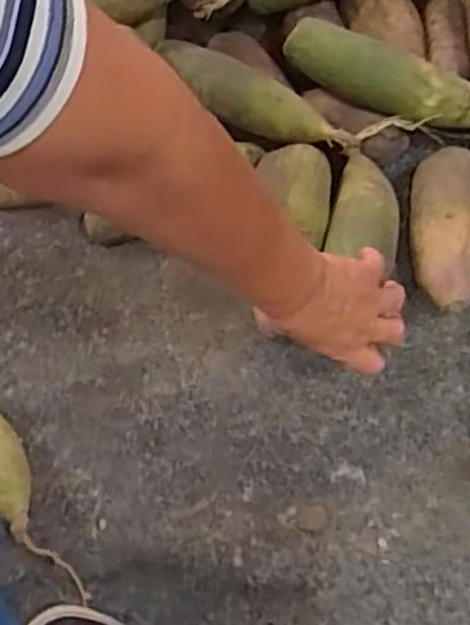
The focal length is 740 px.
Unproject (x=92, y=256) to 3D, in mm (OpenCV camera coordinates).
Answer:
(-137, -54, 705)

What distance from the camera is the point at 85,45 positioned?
0.242m

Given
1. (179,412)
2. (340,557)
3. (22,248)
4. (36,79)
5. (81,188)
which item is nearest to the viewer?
(36,79)

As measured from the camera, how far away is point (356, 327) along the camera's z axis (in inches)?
21.23

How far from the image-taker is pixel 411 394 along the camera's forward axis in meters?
0.633

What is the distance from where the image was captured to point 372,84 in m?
0.674

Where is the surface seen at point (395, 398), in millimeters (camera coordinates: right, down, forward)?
(135, 72, 630)

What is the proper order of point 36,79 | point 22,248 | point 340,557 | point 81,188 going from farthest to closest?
point 22,248 > point 340,557 > point 81,188 > point 36,79

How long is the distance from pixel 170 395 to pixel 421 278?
0.236 m

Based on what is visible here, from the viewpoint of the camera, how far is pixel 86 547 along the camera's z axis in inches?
23.48

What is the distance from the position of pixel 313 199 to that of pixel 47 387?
284mm

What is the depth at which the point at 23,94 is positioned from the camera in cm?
22.8

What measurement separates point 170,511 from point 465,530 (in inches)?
9.11

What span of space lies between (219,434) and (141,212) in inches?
13.36

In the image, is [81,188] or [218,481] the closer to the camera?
[81,188]

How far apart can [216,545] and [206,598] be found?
0.038 m

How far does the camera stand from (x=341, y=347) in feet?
1.782

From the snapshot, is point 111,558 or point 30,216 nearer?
point 111,558

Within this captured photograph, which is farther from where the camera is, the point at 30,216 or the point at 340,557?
the point at 30,216

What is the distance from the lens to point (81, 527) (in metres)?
0.602

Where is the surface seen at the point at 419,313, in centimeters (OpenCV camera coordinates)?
(16.3, 0.0, 66.2)

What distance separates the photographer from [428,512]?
1.946 ft

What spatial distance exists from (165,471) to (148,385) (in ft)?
0.248
